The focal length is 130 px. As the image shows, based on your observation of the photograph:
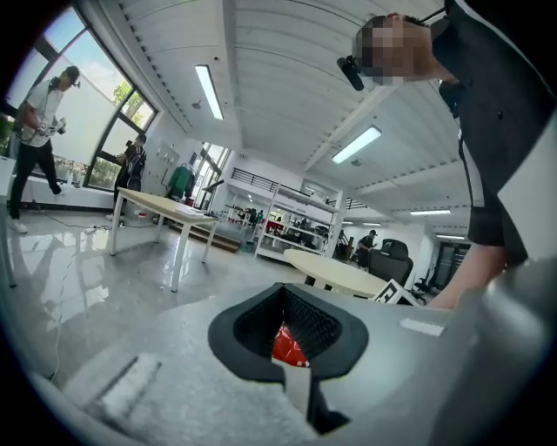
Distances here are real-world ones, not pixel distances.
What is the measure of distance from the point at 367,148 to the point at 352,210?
368.4 centimetres

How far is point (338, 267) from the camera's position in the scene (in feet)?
3.348

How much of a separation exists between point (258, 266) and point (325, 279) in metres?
2.039

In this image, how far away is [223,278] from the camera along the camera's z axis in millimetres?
1578

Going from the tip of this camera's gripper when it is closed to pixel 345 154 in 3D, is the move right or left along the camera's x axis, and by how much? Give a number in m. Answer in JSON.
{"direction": "right", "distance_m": 1.147}

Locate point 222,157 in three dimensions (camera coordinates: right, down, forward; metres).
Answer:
(-2.240, -2.439, 4.641)

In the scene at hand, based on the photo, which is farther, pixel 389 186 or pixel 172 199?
pixel 172 199

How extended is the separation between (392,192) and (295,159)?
2.913 meters

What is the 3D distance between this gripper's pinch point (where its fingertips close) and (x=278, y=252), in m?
3.403

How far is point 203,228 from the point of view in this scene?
3.113 metres

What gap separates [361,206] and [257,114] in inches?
197.17

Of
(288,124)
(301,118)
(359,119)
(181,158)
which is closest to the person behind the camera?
(359,119)

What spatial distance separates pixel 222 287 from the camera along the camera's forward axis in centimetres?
138.3

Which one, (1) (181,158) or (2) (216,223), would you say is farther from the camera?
(1) (181,158)

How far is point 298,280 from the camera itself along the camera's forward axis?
7.879 ft

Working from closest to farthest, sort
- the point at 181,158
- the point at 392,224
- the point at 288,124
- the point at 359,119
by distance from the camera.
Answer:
the point at 359,119
the point at 288,124
the point at 181,158
the point at 392,224

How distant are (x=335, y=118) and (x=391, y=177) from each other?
78.38 inches

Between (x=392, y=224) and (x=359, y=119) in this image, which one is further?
(x=392, y=224)

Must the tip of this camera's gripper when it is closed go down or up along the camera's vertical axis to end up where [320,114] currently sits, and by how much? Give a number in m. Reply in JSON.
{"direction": "up", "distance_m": 1.740}

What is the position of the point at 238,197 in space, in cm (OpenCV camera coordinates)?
(-173.0, -94.4, 541.5)

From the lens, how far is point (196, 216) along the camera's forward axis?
111.5 cm

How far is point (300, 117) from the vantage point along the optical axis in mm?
1939

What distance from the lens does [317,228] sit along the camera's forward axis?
11.056ft

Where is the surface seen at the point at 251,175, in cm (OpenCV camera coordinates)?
(-112.0, -172.8, 496.4)

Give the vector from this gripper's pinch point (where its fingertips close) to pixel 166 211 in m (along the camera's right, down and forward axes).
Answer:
(-0.981, -0.124, 0.820)

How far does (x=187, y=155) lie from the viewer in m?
3.501

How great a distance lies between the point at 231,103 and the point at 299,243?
11.362ft
